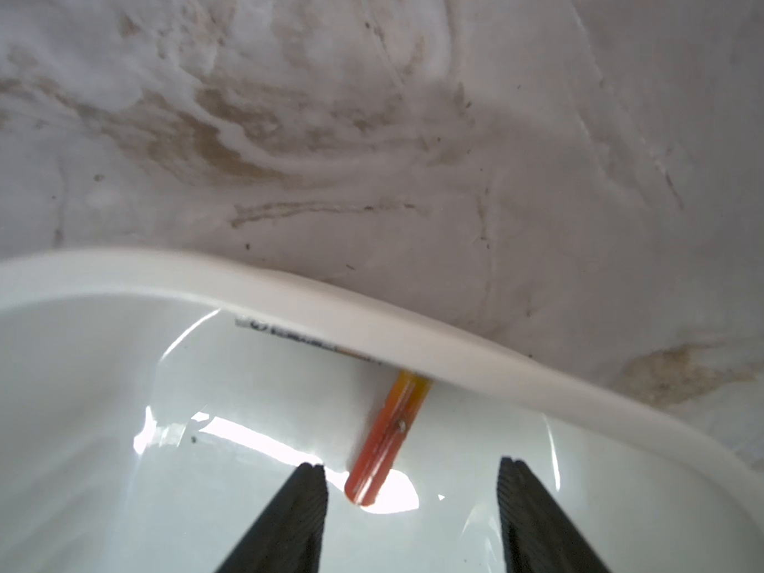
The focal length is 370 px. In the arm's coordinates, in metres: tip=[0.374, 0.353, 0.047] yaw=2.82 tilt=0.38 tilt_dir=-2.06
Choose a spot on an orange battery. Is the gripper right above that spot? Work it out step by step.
Orange battery: at (412, 386)
Spot straight below the gripper: (411, 434)
Gap right in the picture ≈ 0.000 m
Gap up in the picture ≈ 0.015 m
Picture right, in the arm's axes = (cos(yaw), sin(yaw)) = (cos(2.82), sin(2.82)) = (-0.949, 0.316)
Picture up, in the arm's axes = (-sin(yaw), cos(yaw)) = (-0.316, -0.949)
Move = gap right × picture right + gap up × picture up = 0.000 × (-0.949, 0.316) + 0.015 × (-0.316, -0.949) = (-0.005, -0.014) m
Goal = tip + move = (0.374, 0.353) + (-0.005, -0.014) = (0.369, 0.339) m
Length of the move = √((-0.005)² + (-0.014)²) = 0.015 m
Lined up (within 0.02 m)? 0.015 < 0.02, so yes
